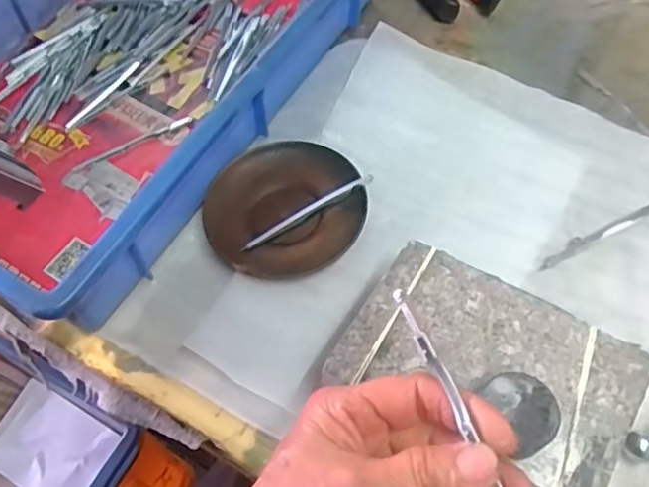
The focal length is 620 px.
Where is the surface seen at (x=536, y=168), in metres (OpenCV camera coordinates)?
(0.157, -0.055, 0.470)

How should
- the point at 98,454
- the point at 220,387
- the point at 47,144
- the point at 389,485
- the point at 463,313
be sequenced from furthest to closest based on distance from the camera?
the point at 98,454, the point at 47,144, the point at 220,387, the point at 463,313, the point at 389,485

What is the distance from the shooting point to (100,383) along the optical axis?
418 mm

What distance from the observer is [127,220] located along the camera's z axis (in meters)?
0.37

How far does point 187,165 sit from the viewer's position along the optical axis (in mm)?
405

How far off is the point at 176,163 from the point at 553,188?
0.891 feet

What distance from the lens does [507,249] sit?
1.438 feet

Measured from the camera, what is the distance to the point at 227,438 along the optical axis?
0.38 metres

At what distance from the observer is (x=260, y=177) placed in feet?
1.49

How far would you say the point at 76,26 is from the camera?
55.0 centimetres

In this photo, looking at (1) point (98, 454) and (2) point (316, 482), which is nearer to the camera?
(2) point (316, 482)

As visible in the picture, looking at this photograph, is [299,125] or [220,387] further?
[299,125]

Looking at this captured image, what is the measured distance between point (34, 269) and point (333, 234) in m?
0.22

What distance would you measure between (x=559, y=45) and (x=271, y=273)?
329 mm

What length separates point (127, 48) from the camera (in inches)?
21.42

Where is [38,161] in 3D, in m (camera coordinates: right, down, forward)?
(-0.227, -0.065, 0.483)

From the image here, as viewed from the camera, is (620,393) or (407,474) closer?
(407,474)

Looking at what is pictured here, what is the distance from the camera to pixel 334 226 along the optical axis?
17.51 inches

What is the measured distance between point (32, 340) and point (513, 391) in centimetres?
32.9

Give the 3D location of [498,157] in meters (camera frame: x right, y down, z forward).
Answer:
(0.129, -0.064, 0.472)

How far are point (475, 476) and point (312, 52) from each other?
370 mm

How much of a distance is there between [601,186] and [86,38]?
445mm

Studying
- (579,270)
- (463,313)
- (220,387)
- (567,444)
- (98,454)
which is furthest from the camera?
(98,454)
